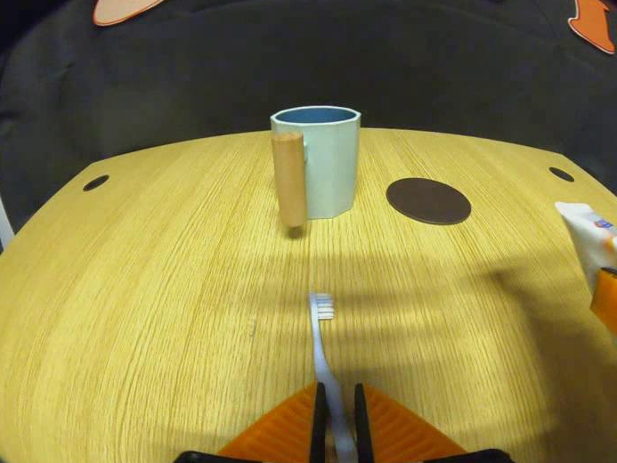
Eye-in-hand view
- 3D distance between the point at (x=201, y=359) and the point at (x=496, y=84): 61.4 centimeters.
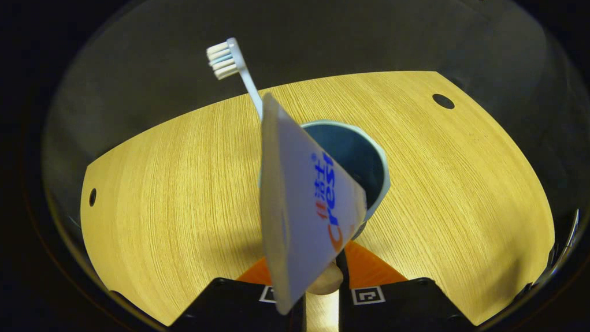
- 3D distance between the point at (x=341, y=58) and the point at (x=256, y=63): 16.3 centimeters.
